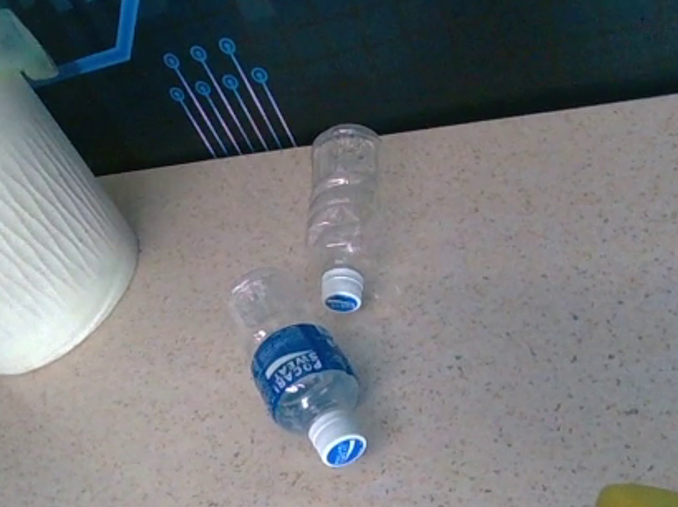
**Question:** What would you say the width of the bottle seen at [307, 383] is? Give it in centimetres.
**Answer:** About 5.9 cm across.

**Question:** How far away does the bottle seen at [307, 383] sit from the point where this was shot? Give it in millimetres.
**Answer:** Depth: 410 mm.

